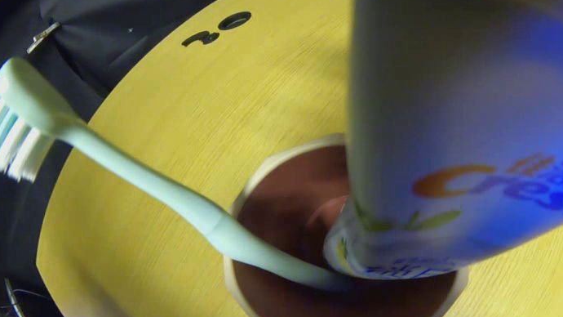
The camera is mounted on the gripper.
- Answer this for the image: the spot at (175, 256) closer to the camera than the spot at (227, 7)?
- Yes.
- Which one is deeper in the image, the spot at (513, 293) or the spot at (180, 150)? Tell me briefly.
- The spot at (180, 150) lies farther out.
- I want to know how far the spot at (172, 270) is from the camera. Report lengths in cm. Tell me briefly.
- The spot at (172, 270) sits about 22.1 centimetres away.
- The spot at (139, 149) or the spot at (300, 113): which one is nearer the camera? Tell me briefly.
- The spot at (300, 113) is closest.
